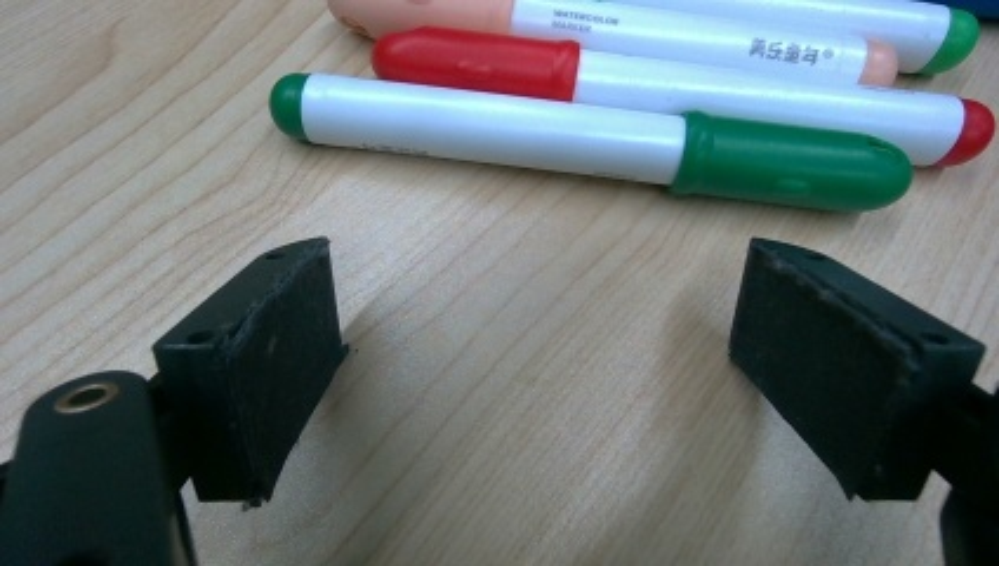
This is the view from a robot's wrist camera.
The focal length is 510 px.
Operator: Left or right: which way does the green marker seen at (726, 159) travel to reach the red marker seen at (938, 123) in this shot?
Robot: right
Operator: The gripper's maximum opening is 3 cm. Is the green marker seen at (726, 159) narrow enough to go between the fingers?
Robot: yes
